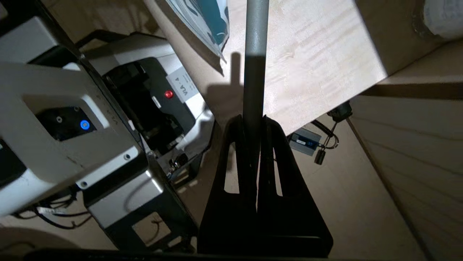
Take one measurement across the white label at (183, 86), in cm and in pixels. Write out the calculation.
Physical size ~ 9.7 cm
Opposite edges: (174, 71), (190, 97)
Apparent size = sqrt((190 - 174)**2 + (97 - 71)**2) = 31 px
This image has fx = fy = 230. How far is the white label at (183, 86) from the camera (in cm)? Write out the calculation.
Distance = focal length * physical size / apparent size = 230 * 9.7 / 31 = 72.0 cm
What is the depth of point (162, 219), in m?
0.452
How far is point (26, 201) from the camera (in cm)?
21.1
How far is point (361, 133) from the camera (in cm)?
102.3
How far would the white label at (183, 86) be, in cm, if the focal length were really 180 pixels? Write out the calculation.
Distance = focal length * physical size / apparent size = 180 * 9.7 / 31 = 56.3 cm
